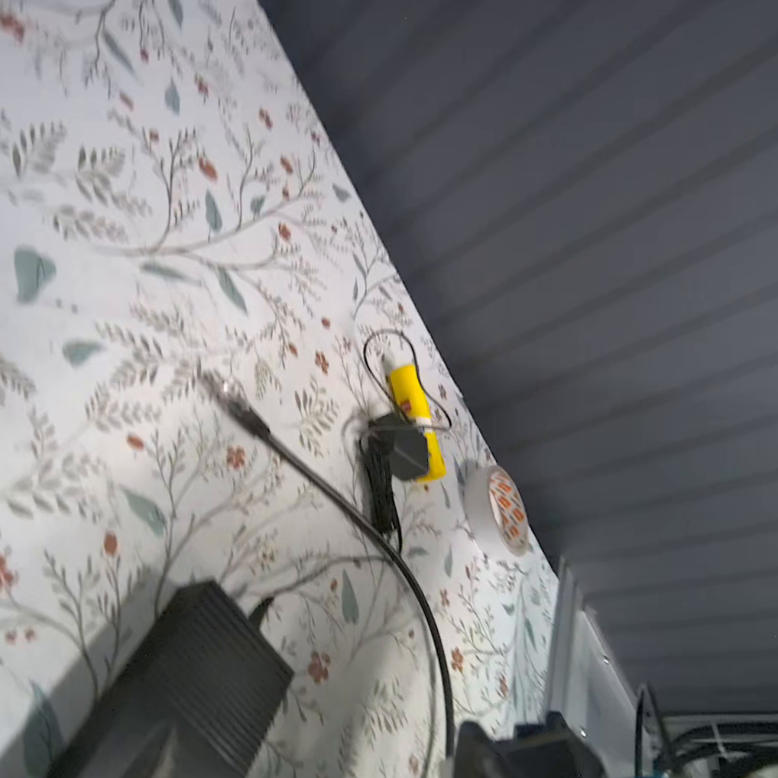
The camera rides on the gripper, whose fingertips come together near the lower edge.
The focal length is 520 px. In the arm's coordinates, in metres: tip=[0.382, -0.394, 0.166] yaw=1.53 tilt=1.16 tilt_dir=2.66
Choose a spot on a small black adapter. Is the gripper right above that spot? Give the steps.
Small black adapter: at (408, 457)
Spot straight below the gripper: (21, 765)
Offset right in the image ≈ 0.230 m
Offset up in the image ≈ 0.200 m
Image right, in the arm's axes = (cos(yaw), sin(yaw)) = (cos(1.53), sin(1.53)) = (0.041, 0.999)
Image up, in the arm's axes = (-sin(yaw), cos(yaw)) = (-0.999, 0.041)
Move = offset right × image right + offset up × image up = 0.230 × (0.041, 0.999) + 0.200 × (-0.999, 0.041) = (-0.190, 0.238) m
Goal = tip + move = (0.382, -0.394) + (-0.190, 0.238) = (0.192, -0.156) m
Distance to move = √((-0.190)² + 0.238²) = 0.305 m
Lined up (within 0.02 m)? 0.305 ≥ 0.02, so no
